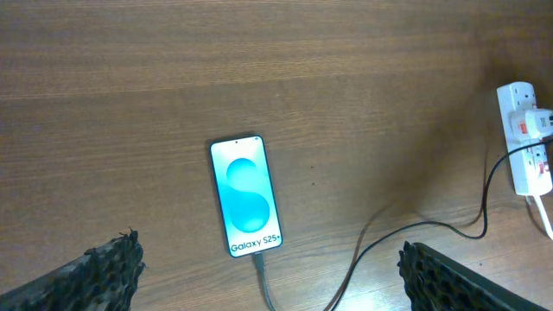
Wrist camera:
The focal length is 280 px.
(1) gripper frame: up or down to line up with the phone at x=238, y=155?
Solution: down
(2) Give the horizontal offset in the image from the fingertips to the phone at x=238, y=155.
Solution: left: 5.2 centimetres
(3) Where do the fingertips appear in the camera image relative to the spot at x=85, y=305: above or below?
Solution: above
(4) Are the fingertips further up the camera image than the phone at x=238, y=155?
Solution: no
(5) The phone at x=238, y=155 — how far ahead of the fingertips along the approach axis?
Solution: ~27.6 centimetres
